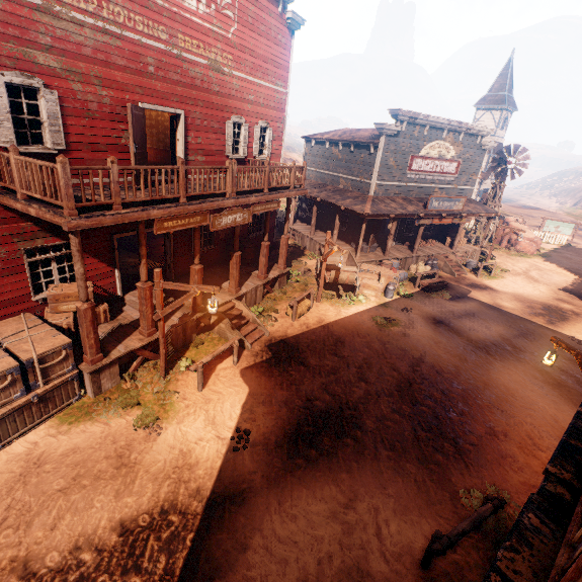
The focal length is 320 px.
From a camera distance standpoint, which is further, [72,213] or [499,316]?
[499,316]

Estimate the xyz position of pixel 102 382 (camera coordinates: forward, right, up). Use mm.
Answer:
(8553, -4990, -2397)

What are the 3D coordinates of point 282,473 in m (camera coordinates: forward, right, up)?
(7.27, -0.19, -4.00)

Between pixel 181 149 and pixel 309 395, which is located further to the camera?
pixel 181 149

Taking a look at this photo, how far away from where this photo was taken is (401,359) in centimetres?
1174

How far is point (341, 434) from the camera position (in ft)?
27.6

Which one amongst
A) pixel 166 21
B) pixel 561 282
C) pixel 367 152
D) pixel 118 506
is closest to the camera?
pixel 118 506

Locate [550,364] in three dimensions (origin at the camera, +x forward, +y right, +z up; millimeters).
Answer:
(8033, 6255, -1770)

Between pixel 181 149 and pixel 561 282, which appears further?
pixel 561 282

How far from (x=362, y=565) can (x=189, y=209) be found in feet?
28.3

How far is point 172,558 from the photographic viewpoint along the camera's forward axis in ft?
18.5

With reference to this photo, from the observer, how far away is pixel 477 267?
22.7 m

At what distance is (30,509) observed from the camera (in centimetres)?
601

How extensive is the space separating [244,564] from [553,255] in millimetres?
34144

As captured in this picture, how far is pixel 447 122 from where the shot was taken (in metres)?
19.4

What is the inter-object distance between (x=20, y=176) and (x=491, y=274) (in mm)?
24210

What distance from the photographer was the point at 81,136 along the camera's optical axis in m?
8.77

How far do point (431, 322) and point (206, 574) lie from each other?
12.4 meters

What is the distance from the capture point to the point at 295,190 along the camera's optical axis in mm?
13323

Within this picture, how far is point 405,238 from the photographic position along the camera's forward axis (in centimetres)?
2225

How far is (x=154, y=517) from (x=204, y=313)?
6.13m

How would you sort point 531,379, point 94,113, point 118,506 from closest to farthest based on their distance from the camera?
point 118,506 → point 94,113 → point 531,379

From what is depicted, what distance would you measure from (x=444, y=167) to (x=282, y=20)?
13266 millimetres
